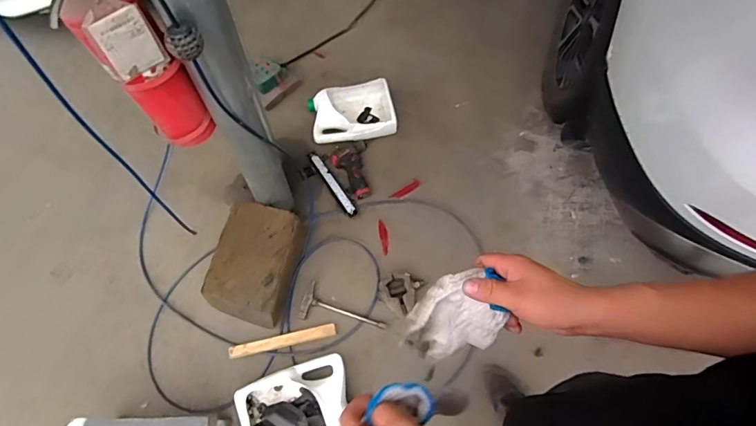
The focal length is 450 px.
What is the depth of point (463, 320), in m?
0.485
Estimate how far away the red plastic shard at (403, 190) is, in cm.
155.7
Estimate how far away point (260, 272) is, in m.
1.285
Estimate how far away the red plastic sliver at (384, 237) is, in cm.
148.4
